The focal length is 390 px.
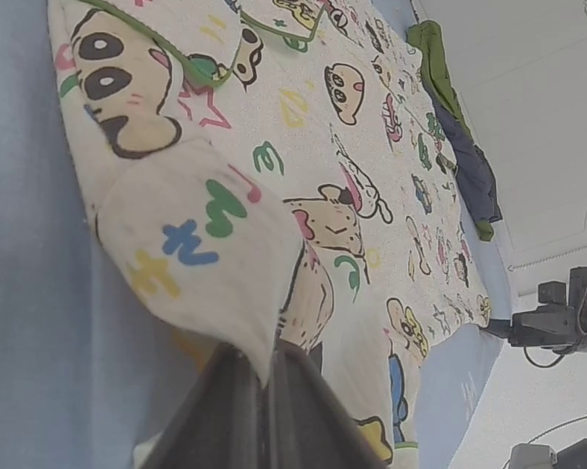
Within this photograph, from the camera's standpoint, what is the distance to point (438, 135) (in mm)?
562

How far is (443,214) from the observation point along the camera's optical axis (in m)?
0.47

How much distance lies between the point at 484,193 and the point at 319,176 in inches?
23.04

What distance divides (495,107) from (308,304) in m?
1.15

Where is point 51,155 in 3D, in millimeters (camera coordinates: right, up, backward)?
(-56, 16, -78)

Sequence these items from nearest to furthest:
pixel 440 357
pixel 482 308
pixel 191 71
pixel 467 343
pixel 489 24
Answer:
pixel 191 71
pixel 440 357
pixel 467 343
pixel 482 308
pixel 489 24

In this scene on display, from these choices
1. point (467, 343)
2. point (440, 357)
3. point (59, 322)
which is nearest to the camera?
point (59, 322)

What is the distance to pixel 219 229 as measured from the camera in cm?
8.5

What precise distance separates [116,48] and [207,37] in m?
0.04

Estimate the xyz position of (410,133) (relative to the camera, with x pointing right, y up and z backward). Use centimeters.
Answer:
(12.5, 10.3, -39.2)

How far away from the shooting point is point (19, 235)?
0.07 meters

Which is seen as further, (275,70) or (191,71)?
(275,70)

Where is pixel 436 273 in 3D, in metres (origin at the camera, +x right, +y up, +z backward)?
(0.129, -0.038, -0.347)

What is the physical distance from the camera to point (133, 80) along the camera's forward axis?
8.6 centimetres

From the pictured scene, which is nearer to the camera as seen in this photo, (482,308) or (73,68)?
(73,68)

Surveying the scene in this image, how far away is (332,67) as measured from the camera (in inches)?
10.23

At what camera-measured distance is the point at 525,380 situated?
0.90 metres

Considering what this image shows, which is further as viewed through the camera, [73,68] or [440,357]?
[440,357]

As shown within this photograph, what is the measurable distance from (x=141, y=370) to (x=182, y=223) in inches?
1.51

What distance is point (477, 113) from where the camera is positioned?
3.464ft

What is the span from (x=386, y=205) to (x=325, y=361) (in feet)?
0.45

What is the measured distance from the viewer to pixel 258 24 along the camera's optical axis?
173mm

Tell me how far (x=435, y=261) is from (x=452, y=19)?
1102mm
